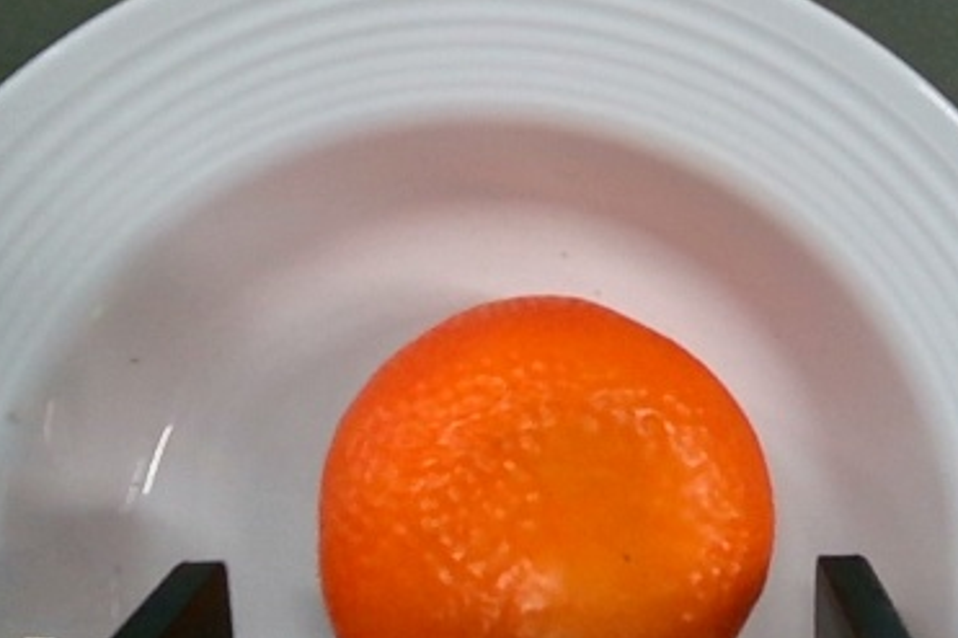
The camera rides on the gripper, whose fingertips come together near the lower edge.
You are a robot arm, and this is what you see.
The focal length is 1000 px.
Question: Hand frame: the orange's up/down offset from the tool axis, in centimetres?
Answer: up: 3.4 cm

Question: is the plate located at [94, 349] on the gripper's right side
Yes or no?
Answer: no

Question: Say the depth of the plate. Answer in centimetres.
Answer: 16.4 cm

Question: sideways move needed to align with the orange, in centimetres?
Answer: right: 0.5 cm

